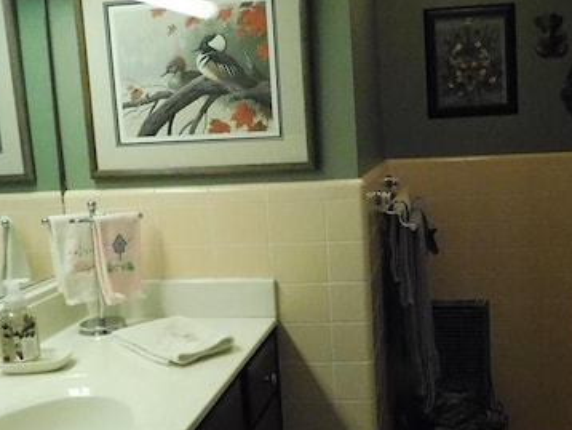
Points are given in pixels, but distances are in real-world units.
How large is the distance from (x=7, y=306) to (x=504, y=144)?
6.15 feet

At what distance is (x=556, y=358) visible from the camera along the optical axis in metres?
2.44

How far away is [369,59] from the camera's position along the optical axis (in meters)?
2.10

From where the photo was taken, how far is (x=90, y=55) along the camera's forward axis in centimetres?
176

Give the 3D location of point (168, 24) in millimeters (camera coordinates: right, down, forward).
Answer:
(-309, -511, 1679)

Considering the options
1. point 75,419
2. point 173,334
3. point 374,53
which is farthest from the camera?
point 374,53

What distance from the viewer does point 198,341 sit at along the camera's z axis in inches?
57.8

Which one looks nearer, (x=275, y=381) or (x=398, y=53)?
(x=275, y=381)

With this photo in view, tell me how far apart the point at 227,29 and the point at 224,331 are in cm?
80

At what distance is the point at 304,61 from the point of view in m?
1.60

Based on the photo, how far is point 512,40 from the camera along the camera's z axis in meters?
2.37

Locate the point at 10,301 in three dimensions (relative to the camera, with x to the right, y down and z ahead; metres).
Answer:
(-0.61, 0.19, 1.45)

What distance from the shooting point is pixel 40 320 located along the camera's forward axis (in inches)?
66.5

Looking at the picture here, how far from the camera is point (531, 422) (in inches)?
98.8

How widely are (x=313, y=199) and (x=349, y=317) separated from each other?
34 centimetres

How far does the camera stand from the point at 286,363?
1711 millimetres

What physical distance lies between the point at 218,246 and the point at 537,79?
151cm

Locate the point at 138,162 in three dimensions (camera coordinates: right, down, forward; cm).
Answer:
(-41, -15, 176)

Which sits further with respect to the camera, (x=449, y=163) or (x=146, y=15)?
(x=449, y=163)

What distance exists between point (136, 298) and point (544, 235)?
1.62m

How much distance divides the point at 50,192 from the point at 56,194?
2 cm

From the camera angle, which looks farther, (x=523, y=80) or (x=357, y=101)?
(x=523, y=80)

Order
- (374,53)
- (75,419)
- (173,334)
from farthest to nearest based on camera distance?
(374,53) → (173,334) → (75,419)
